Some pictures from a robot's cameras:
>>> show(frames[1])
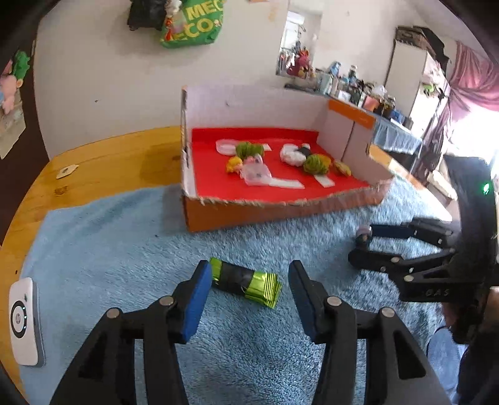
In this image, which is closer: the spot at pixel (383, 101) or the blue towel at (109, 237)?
The blue towel at (109, 237).
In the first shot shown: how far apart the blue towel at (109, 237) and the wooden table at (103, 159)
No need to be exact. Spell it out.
Two hundred sixteen millimetres.
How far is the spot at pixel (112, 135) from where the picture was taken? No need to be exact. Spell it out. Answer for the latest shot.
Nine hundred fifty-eight millimetres.
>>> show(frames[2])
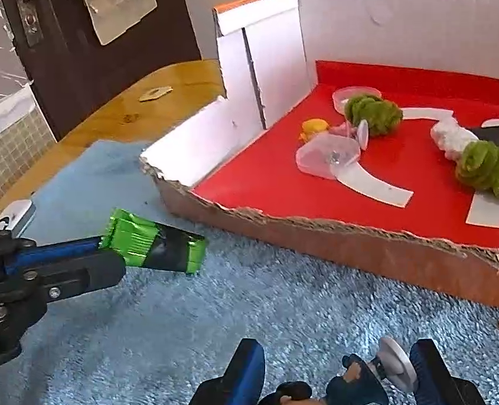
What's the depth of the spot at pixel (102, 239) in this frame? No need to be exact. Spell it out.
One hundred seventy-four millimetres.
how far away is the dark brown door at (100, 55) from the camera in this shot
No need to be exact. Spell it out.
One thousand two hundred forty-three millimetres.
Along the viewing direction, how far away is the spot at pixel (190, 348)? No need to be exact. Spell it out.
One hundred sixty-five millimetres.
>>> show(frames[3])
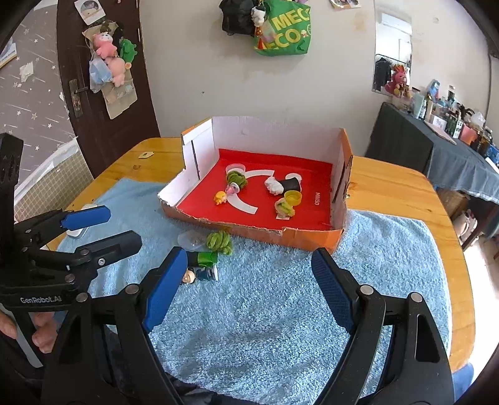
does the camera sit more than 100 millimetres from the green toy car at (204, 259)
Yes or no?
Yes.
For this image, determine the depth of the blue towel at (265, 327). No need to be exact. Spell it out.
One hundred seventy-nine millimetres.
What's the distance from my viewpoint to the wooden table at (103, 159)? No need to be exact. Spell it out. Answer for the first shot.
Two hundred seventy millimetres.
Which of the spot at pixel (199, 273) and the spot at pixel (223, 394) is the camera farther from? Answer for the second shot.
The spot at pixel (199, 273).
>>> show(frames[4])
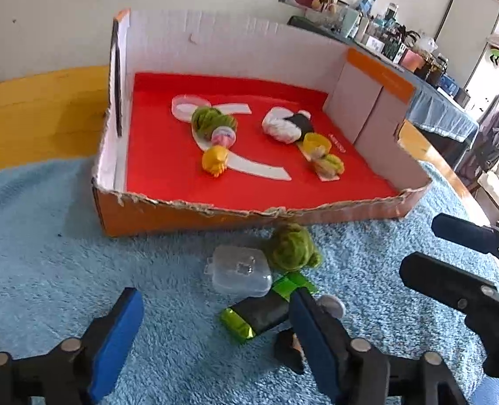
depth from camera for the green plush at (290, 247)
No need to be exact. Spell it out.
One hundred fifty-eight millimetres.
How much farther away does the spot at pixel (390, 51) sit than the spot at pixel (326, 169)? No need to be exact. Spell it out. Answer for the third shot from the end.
Sixty-one millimetres.
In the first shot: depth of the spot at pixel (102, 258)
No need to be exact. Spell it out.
One hundred thirty-nine millimetres.
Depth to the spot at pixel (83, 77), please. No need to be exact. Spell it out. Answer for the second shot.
One thousand two hundred six millimetres.
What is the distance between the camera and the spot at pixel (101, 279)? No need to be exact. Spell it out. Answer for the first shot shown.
One hundred twenty-five millimetres.
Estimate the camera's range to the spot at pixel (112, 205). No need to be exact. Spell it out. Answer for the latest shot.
One hundred thirty millimetres.
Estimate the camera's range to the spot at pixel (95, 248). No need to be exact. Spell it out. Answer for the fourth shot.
One hundred forty-seven millimetres.
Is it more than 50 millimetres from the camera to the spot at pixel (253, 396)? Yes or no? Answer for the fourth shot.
Yes.
